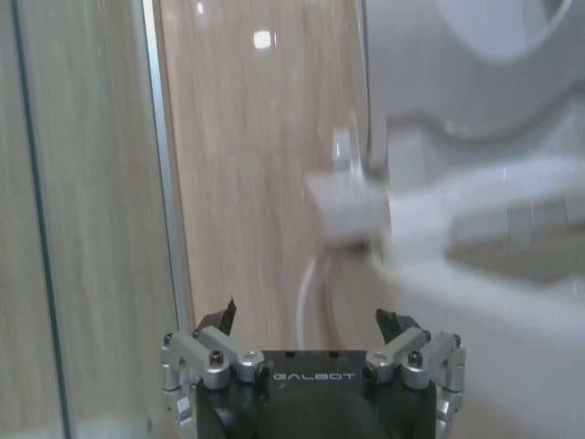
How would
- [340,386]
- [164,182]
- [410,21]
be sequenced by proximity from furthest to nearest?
[164,182], [410,21], [340,386]

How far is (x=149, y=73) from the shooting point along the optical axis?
700mm

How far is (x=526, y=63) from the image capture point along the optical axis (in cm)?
39.3

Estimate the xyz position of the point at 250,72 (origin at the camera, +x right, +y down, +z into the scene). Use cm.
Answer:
(-10.8, -29.1, 73.3)

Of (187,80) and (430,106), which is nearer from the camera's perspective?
(430,106)

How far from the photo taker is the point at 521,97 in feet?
1.322

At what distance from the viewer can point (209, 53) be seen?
28.94 inches

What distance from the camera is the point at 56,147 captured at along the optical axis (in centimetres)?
71.6

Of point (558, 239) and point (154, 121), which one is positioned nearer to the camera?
point (558, 239)

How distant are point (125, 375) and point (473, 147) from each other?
866mm

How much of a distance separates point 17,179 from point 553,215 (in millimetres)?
1060

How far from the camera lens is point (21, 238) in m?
0.709

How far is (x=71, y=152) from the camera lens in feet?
2.346

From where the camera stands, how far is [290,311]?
2.391ft

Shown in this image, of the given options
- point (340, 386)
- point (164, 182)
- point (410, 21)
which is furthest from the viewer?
point (164, 182)

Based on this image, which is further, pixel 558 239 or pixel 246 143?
pixel 246 143

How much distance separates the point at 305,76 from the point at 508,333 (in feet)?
2.090

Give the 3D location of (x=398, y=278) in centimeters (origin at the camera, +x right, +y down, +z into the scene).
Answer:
(11.3, 4.1, 31.9)

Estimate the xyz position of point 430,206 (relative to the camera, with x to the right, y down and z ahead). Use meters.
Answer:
(0.186, -0.022, 0.399)

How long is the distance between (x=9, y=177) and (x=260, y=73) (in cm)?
63.5

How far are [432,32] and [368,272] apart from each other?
25.2cm

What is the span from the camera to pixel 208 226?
2.409 feet

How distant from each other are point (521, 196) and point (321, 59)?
50.2 centimetres
